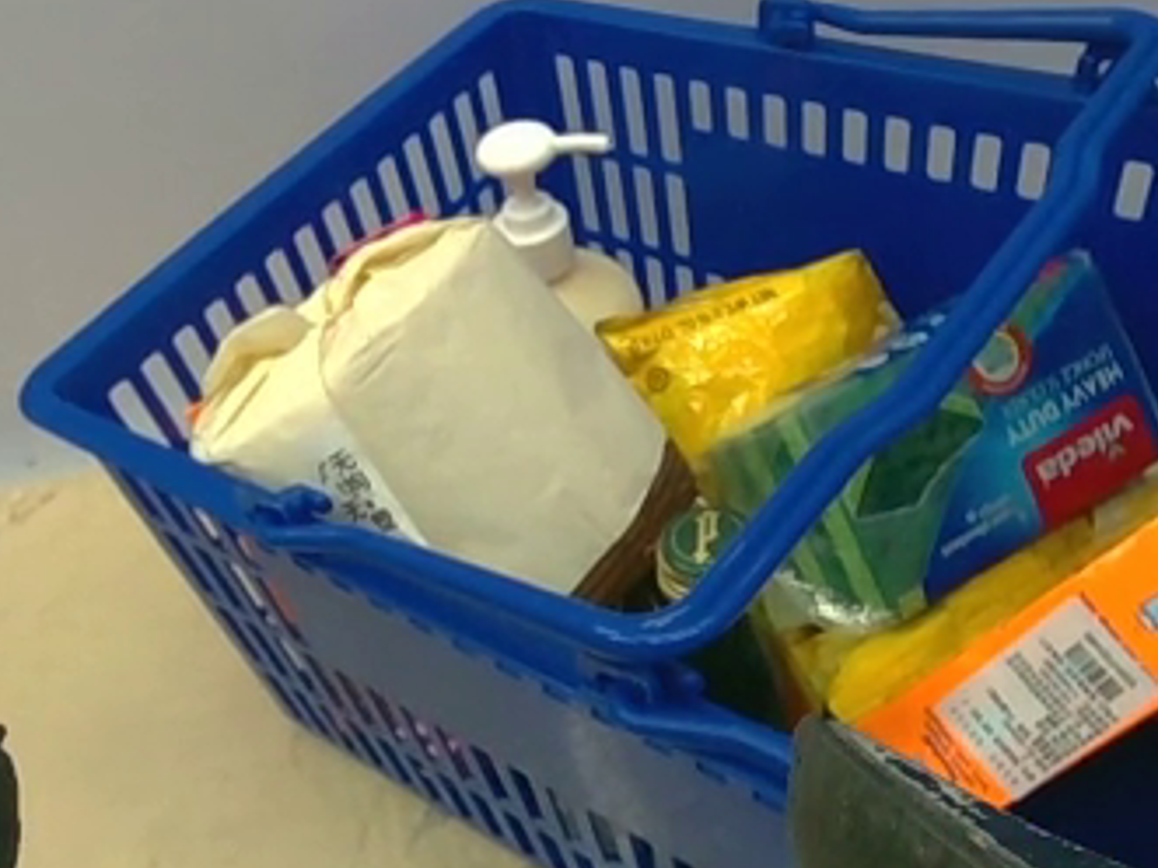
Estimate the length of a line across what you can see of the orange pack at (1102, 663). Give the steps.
Actual size ≈ 4.1 cm
Endpoints: (1053, 589), (1140, 720)
Apparent size = sqrt((1140 - 1053)^2 + (720 - 589)^2) = 157 px
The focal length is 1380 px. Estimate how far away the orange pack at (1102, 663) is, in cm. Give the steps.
Depth = focal length * actual size / apparent size = 1380 * 4.1 / 157 = 36.0 cm
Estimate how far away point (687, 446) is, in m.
0.477
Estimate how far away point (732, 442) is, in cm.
45.1
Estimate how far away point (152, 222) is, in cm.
68.2
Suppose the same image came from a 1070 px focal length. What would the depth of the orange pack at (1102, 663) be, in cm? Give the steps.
Depth = focal length * actual size / apparent size = 1070 * 4.1 / 157 = 27.9 cm
